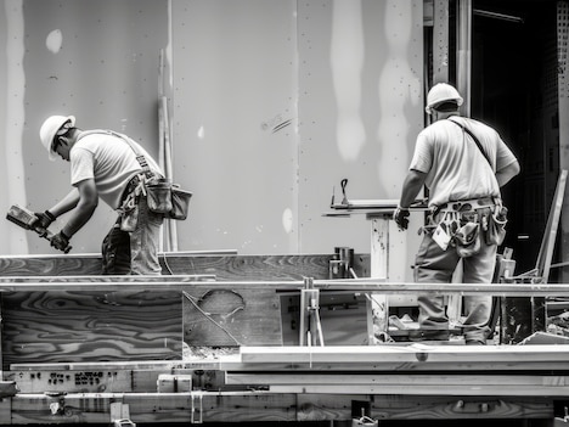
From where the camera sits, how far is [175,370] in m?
7.64

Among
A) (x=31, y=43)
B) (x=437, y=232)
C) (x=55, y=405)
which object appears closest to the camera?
(x=55, y=405)

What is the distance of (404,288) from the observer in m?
7.78

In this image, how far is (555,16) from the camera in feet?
63.3

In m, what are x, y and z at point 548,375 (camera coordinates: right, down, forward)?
(1.18, 0.72, 7.13)

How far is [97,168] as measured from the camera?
1175 cm

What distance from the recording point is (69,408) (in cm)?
721

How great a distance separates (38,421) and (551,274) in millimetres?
13232

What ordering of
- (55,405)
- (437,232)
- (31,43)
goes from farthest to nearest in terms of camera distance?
(31,43)
(437,232)
(55,405)

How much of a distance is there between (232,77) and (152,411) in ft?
30.3

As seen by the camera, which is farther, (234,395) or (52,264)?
(52,264)

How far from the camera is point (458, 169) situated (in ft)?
38.3

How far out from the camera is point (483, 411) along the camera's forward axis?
7280mm

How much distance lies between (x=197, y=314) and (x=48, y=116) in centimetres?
530

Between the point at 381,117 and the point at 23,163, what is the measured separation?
12.2 ft

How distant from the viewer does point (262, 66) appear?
1626cm

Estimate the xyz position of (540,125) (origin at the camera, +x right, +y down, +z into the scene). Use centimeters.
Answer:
(325, -111, 2030)

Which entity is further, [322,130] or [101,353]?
[322,130]

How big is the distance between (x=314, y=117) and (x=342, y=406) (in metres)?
9.37

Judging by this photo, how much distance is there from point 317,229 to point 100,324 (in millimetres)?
8536

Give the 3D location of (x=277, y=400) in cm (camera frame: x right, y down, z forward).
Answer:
(-3, 84, 719)

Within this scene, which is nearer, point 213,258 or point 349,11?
point 213,258

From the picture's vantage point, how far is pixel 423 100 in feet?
55.8
